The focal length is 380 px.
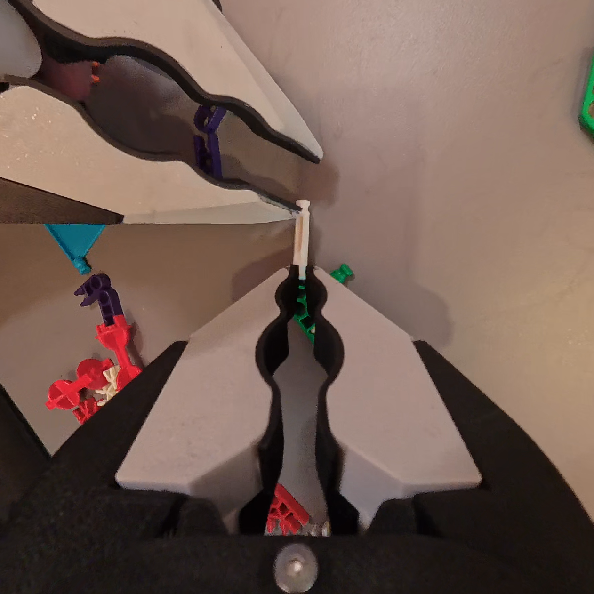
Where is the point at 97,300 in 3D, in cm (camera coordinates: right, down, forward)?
(-11.1, 0.3, 21.3)

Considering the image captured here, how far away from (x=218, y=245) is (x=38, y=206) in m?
0.084

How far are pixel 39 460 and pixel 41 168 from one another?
0.227m

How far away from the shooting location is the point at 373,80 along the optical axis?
0.149 meters

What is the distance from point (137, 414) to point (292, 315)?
2.55 inches

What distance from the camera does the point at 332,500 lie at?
0.575ft

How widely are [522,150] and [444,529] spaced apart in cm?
12.8

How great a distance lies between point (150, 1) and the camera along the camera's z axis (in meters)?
0.103

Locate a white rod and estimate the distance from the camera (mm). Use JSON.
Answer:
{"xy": [302, 233], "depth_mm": 160}

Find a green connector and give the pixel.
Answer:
(303, 312)

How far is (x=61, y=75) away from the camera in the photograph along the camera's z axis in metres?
0.137

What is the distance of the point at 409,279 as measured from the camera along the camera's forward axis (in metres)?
0.152

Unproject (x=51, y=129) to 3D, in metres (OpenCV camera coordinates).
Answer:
(-0.066, -0.044, 0.103)

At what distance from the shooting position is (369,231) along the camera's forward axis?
157 mm

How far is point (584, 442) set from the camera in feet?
0.442

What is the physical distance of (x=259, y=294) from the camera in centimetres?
11.3
